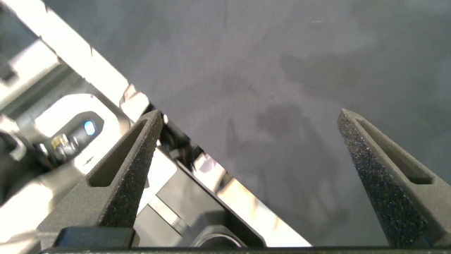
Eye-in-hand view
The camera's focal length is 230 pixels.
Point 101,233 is 0.273 m above the floor.
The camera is 0.320 m above the floor.
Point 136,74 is 0.000 m above the floor.
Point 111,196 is 0.262 m above the floor.
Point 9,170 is 0.046 m above the floor.
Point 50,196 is 0.042 m above the floor.
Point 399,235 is 0.233 m above the floor.
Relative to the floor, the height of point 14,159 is 0.035 m.
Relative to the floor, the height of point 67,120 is 0.000 m.
